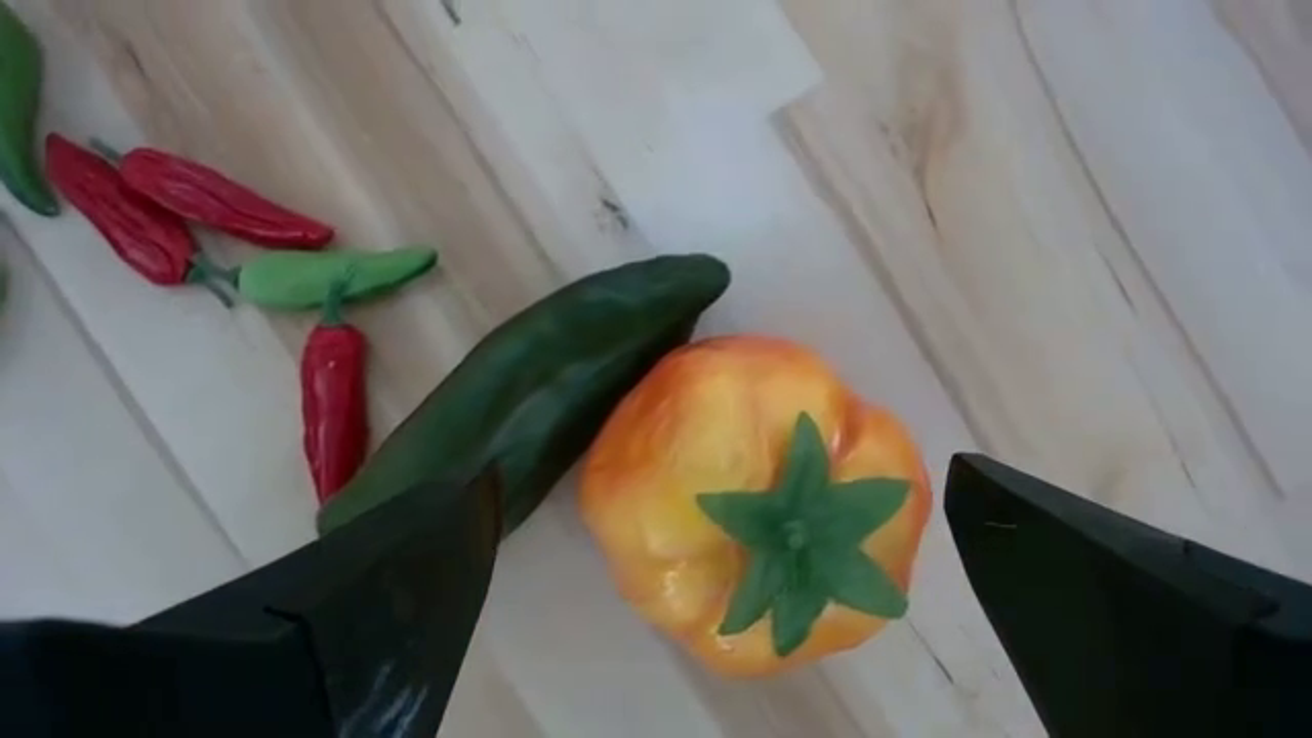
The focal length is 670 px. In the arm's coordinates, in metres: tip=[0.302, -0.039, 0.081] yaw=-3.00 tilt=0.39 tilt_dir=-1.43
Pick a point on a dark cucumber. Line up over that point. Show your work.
Dark cucumber: pixel (521, 400)
Going straight down, the gripper lands at: (721, 469)
Offset right in the picture ≈ -0.048 m
Offset up in the picture ≈ 0.013 m
Picture right, in the arm's axes = (cos(yaw), sin(yaw)) = (cos(-3.00), sin(-3.00)) = (-0.990, -0.141)
Picture up, in the arm's axes = (-sin(yaw), cos(yaw)) = (0.141, -0.990)
Move = offset right · picture right + offset up · picture up = -0.048 · (-0.990, -0.141) + 0.013 · (0.141, -0.990) = (0.049, -0.006) m
New position = tip + move = (0.302, -0.039) + (0.049, -0.006) = (0.351, -0.045) m
Distance to move = √(0.049² + (-0.006)²) = 0.049 m
Lined up to begin with (within 0.02 m)? 0.049 ≥ 0.02, so no
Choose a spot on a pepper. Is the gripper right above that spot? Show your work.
Pepper: pixel (759, 503)
Going straight down, the gripper lands at: (721, 469)
Offset right in the picture ≈ 0.007 m
Offset up in the picture ≈ -0.007 m
Picture right, in the arm's axes = (cos(yaw), sin(yaw)) = (cos(-3.00), sin(-3.00)) = (-0.990, -0.141)
Picture up, in the arm's axes = (-sin(yaw), cos(yaw)) = (0.141, -0.990)
Move = offset right · picture right + offset up · picture up = 0.007 · (-0.990, -0.141) + (-0.007) · (0.141, -0.990) = (-0.008, 0.006) m
New position = tip + move = (0.302, -0.039) + (-0.008, 0.006) = (0.294, -0.033) m
Distance to move = √((-0.008)² + 0.006²) = 0.010 m
Lined up (within 0.02 m)? 0.010 < 0.02, so yes
